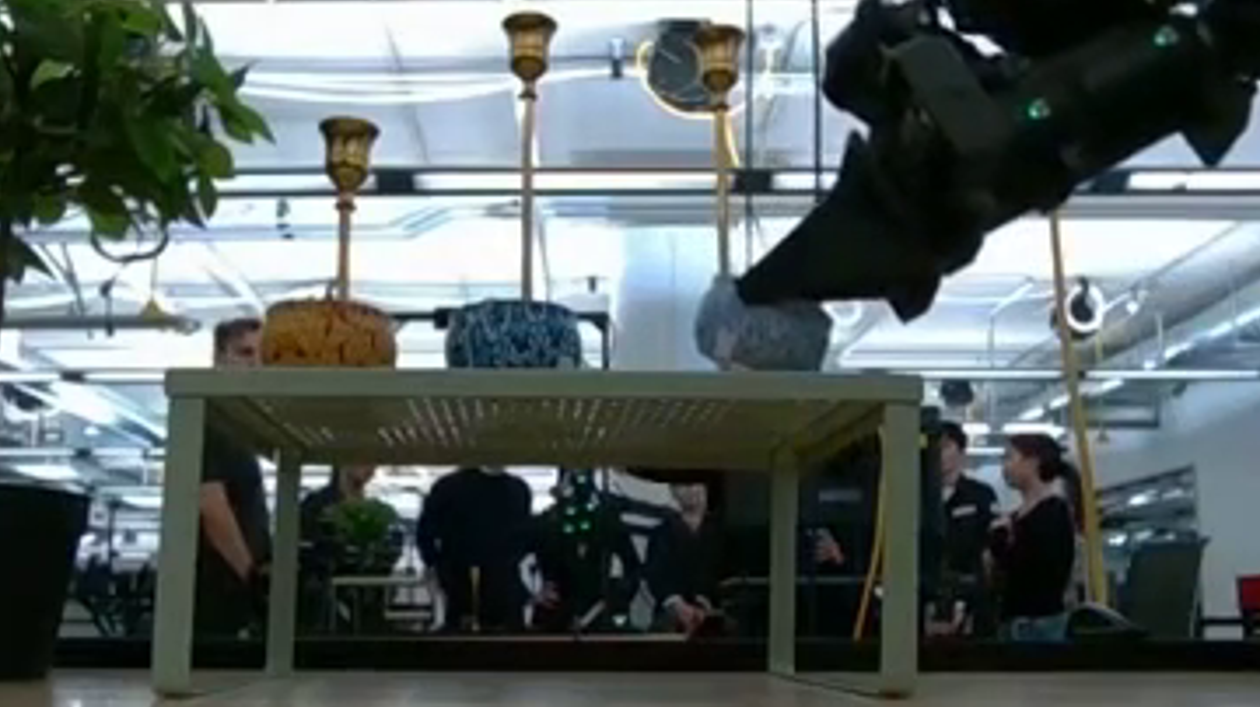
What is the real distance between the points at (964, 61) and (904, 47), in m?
0.021
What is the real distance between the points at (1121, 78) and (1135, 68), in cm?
0.7
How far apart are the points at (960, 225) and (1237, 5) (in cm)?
13.0
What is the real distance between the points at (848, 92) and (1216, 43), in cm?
15.1
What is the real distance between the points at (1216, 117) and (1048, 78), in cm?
7.1
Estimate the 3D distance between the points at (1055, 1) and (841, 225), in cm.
13.3
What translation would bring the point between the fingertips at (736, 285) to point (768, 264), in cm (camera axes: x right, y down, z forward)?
1.2, -0.7, -0.9
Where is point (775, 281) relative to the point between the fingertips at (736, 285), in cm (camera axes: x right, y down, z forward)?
1.5, 0.1, -1.1
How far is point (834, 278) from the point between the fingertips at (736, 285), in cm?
4.2
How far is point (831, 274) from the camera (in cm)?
48.3
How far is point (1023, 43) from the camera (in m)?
0.517
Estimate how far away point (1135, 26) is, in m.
0.465
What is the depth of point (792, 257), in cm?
48.6
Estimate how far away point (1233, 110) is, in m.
0.459
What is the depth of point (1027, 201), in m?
0.480
